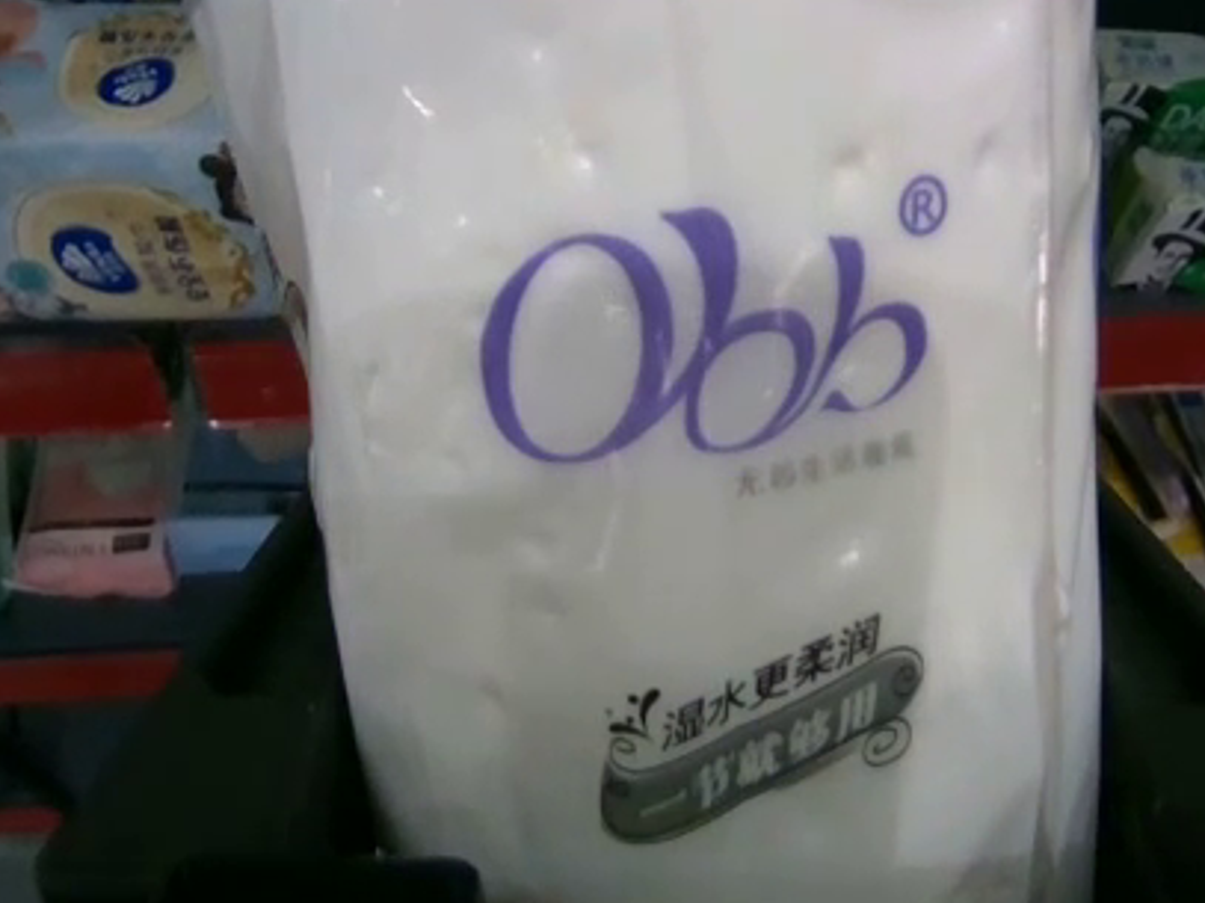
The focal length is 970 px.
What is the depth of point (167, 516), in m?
0.75
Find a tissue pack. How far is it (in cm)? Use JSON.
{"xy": [7, 119], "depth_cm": 30.3}
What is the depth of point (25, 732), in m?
1.06
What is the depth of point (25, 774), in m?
1.04
